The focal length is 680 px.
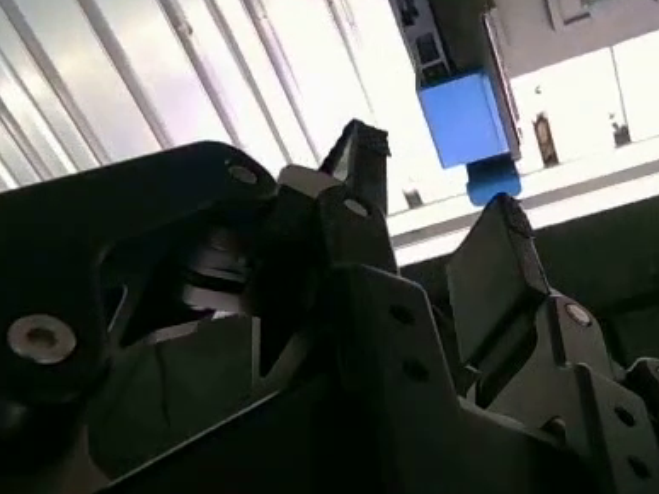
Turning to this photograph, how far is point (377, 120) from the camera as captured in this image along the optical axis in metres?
0.366

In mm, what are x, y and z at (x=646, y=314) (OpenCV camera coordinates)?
(678, 145, 1394)

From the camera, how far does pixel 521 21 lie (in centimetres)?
31.9

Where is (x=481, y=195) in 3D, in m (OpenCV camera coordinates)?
(0.045, -0.015, 0.198)

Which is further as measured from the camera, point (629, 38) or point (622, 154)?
point (622, 154)

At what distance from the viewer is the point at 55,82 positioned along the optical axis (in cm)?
37.6

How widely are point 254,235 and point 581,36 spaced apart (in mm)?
268

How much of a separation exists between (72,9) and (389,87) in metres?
0.167

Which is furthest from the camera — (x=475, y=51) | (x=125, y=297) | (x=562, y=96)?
(x=562, y=96)

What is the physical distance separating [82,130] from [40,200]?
1.064 ft

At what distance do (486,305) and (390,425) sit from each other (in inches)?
2.67

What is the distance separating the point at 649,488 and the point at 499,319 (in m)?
0.051

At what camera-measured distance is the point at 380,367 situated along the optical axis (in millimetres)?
80

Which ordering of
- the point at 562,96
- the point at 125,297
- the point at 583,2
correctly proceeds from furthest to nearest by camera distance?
the point at 562,96, the point at 583,2, the point at 125,297

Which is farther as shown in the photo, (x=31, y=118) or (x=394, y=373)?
(x=31, y=118)

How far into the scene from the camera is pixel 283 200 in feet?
0.379

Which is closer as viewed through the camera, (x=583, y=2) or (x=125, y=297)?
(x=125, y=297)

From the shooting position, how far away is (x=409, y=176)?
0.383m

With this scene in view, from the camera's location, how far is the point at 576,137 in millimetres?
356

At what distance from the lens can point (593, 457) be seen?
0.084 meters

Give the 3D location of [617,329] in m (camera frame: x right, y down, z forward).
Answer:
(0.626, 0.180, 1.422)

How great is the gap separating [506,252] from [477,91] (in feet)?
0.218

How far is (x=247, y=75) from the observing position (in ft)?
1.184
